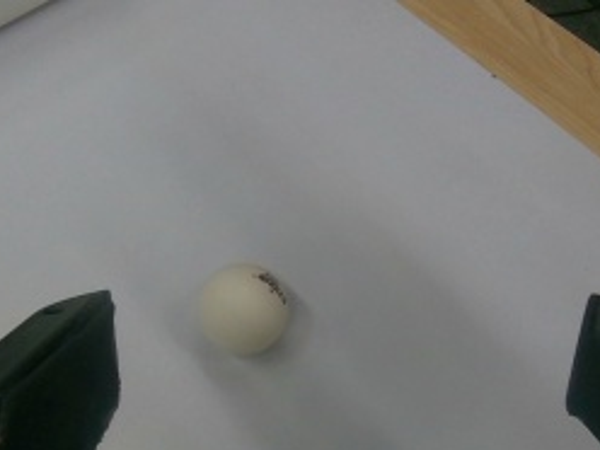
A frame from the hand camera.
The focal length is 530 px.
**Question:** How much jaw opening does the ball require? Use a full sentence.
**Answer:** The ball measures 3.9 centimetres across.

